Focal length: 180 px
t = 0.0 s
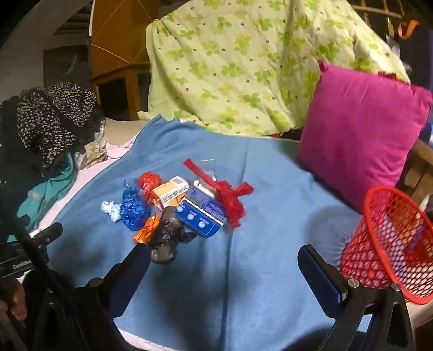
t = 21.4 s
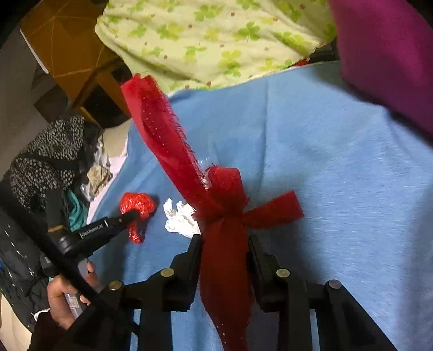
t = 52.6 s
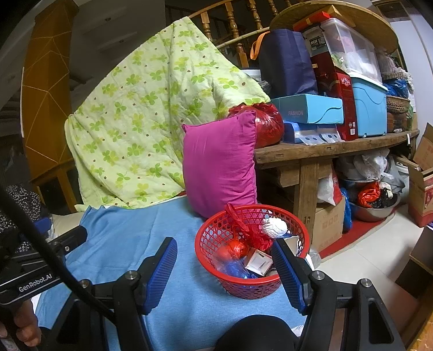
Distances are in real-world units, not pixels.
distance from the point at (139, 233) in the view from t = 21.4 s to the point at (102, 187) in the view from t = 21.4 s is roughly 19.4 inches
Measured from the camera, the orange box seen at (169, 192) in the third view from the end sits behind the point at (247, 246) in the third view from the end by 3.3 inches.
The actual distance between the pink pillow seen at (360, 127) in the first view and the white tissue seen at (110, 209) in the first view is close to 24.0 inches.
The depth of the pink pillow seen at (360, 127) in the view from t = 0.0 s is 11.4 inches.
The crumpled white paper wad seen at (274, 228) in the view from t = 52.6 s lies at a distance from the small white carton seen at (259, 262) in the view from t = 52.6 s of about 3.2 inches.
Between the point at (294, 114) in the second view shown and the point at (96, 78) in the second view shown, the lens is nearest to the point at (294, 114) in the second view shown.
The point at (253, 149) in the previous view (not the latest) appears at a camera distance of 9.8 inches.
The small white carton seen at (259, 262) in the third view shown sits 13.0 inches from the camera.
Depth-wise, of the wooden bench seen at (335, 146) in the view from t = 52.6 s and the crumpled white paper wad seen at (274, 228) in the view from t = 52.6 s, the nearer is the crumpled white paper wad.
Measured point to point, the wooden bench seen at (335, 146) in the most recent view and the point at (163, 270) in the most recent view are 27.9 inches apart.
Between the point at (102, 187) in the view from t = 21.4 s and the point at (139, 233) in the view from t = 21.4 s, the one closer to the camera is the point at (139, 233) in the view from t = 21.4 s.
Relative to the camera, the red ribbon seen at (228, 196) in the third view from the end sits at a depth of 13.7 inches.
